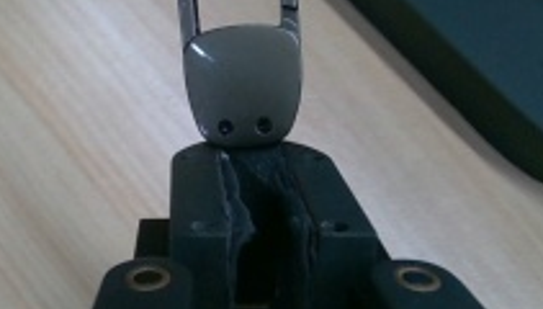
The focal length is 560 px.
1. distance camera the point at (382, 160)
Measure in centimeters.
Roughly 24.8 centimeters.
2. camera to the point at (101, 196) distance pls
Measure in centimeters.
Roughly 22.2 centimeters.
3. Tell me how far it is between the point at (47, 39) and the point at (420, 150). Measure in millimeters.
Roughly 171 millimeters.
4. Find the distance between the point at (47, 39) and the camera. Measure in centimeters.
Roughly 23.8 centimeters.
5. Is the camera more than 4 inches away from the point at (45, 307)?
Yes.
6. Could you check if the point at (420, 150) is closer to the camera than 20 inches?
Yes.
